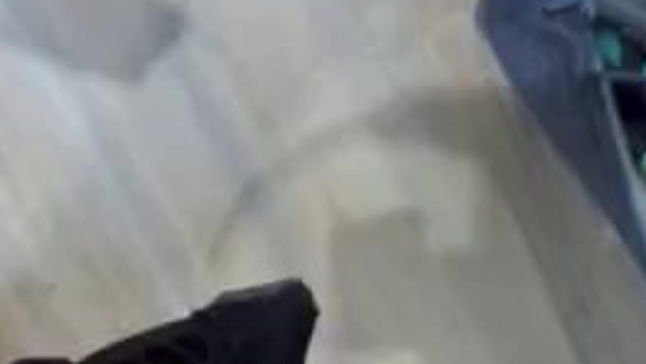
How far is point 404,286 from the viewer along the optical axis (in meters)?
0.43

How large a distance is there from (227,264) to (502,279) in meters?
0.13

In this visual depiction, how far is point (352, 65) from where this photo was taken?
0.42m

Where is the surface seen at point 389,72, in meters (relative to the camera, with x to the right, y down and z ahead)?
(0.031, -0.051, 0.422)

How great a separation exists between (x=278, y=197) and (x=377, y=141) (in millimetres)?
54

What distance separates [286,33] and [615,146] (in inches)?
6.67

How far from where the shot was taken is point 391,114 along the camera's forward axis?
1.393 ft

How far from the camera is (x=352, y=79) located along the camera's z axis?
425 mm

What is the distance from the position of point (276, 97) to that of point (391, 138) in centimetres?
5.6

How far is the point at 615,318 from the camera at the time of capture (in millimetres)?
421

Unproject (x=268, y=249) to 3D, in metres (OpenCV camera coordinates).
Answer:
(-0.025, 0.032, 0.441)

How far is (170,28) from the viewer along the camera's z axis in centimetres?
43.4

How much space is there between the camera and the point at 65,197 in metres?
0.45

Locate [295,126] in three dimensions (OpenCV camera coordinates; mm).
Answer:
(-11, -25, 432)

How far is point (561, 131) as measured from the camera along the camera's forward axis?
36.5cm

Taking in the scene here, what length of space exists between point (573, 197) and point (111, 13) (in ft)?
0.74

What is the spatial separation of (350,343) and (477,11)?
0.557 ft

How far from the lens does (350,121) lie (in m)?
0.43
